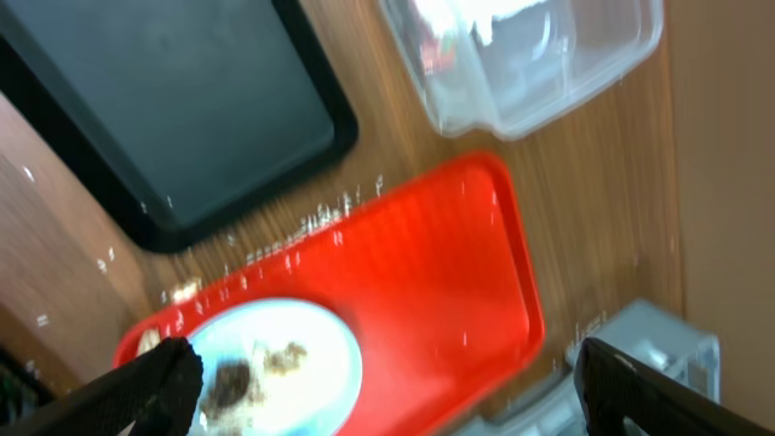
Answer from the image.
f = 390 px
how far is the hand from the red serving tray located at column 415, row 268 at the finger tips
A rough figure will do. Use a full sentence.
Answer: Distance from the claw tips to the red serving tray located at column 415, row 268 is estimated at 32 cm.
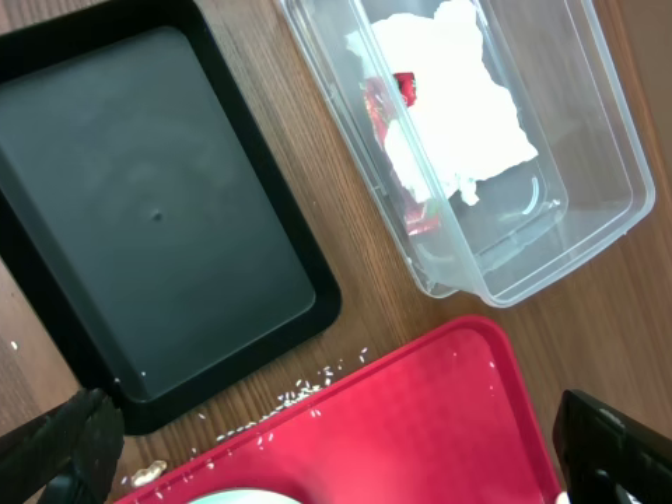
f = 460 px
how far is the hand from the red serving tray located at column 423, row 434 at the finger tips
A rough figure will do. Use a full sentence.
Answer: Distance from the claw tips to the red serving tray located at column 423, row 434 is estimated at 36 cm.
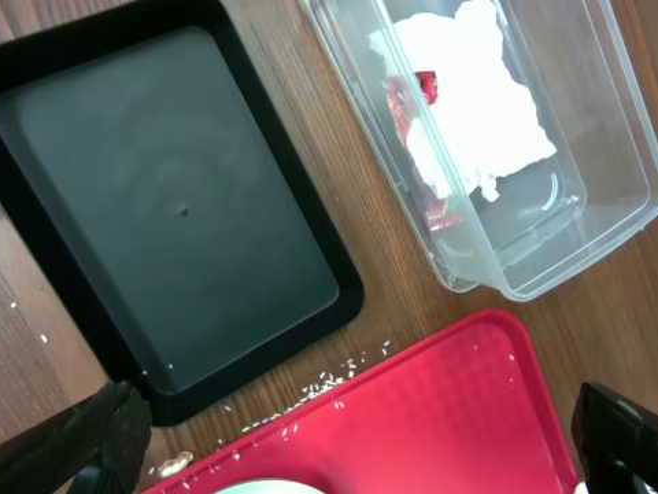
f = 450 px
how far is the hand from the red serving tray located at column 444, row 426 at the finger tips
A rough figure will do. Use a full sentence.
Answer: Distance from the claw tips to the red serving tray located at column 444, row 426 is estimated at 36 cm.
